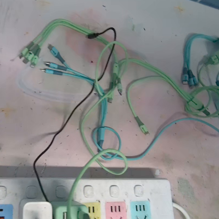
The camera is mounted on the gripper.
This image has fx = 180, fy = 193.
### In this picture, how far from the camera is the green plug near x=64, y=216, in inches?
About 7.5 in

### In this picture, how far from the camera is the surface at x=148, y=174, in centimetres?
About 35.5 cm

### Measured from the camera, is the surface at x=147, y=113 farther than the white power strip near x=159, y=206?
Yes

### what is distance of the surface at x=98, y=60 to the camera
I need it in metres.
About 0.381 m

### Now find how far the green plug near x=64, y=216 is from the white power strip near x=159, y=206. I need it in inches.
About 6.9 in

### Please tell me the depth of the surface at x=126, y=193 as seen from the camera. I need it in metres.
About 0.287 m

